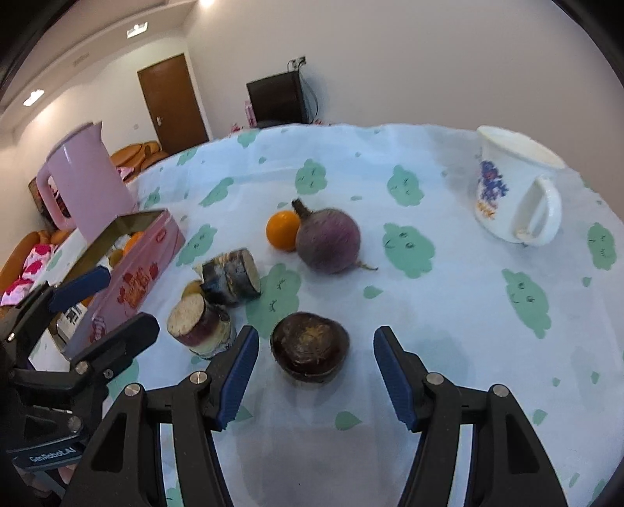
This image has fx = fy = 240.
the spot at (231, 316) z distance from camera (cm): 17.3
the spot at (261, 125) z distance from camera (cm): 190.4
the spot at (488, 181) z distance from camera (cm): 16.9
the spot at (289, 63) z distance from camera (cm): 130.6
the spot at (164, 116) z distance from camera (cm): 279.7
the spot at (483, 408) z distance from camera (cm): 5.7
